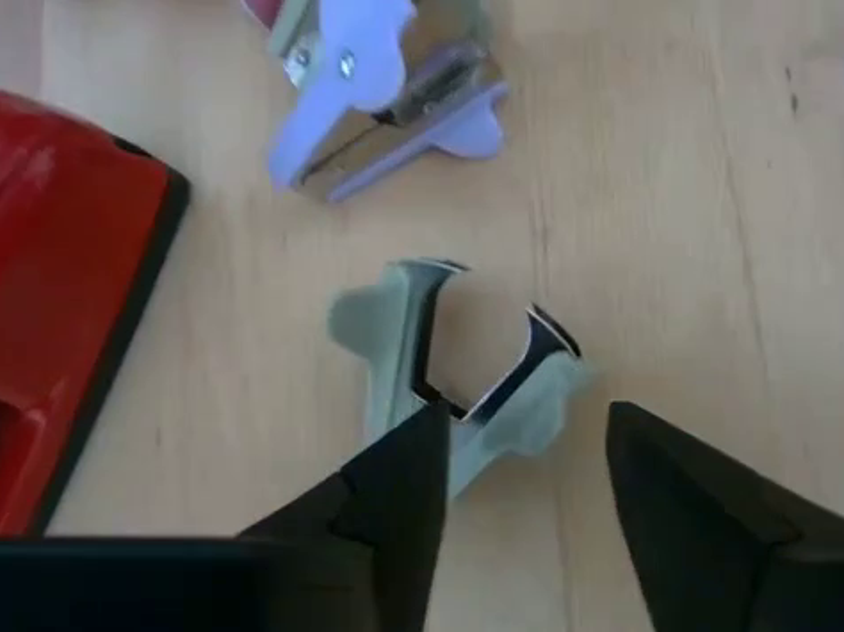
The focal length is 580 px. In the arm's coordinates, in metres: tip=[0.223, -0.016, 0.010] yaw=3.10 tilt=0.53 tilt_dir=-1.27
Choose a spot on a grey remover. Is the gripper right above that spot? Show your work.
Grey remover: pixel (519, 421)
Going straight down, the gripper lands at: (532, 425)
Gap right in the picture ~ -0.003 m
Gap up in the picture ~ 0.001 m
Picture right, in the arm's axes = (cos(yaw), sin(yaw)) = (cos(3.10), sin(3.10)) = (-0.999, 0.042)
Picture up, in the arm's axes = (-sin(yaw), cos(yaw)) = (-0.042, -0.999)
Move = gap right * picture right + gap up * picture up = -0.003 * (-0.999, 0.042) + 0.001 * (-0.042, -0.999) = (0.003, -0.001) m
Target = tip + move = (0.223, -0.016) + (0.003, -0.001) = (0.226, -0.017) m
Length of the move = sqrt(0.003**2 + (-0.001)**2) = 0.003 m
Lined up (within 0.02 m)? 0.003 < 0.02, so yes
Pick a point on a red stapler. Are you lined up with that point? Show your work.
Red stapler: pixel (6, 301)
Going straight down, the gripper lands at: (532, 425)
Gap right in the picture ~ -0.108 m
Gap up in the picture ~ 0.025 m
Picture right, in the arm's axes = (cos(yaw), sin(yaw)) = (cos(3.10), sin(3.10)) = (-0.999, 0.042)
Picture up, in the arm's axes = (-sin(yaw), cos(yaw)) = (-0.042, -0.999)
Move = gap right * picture right + gap up * picture up = -0.108 * (-0.999, 0.042) + 0.025 * (-0.042, -0.999) = (0.107, -0.030) m
Target = tip + move = (0.223, -0.016) + (0.107, -0.030) = (0.330, -0.046) m
Length of the move = sqrt(0.107**2 + (-0.030)**2) = 0.111 m
Lined up (within 0.02 m)? 0.111 >= 0.02, so no
